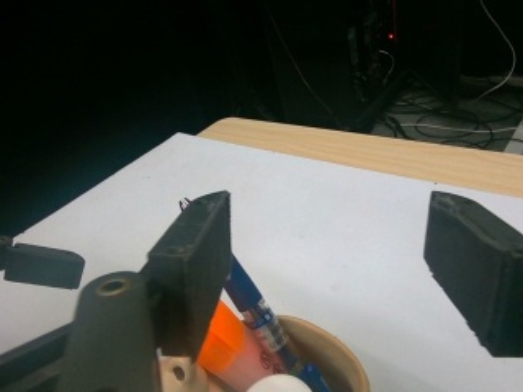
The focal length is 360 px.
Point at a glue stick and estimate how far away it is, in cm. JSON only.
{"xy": [232, 358], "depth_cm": 13.4}
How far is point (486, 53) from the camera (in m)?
1.530
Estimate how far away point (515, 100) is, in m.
1.570
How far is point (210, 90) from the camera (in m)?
1.410
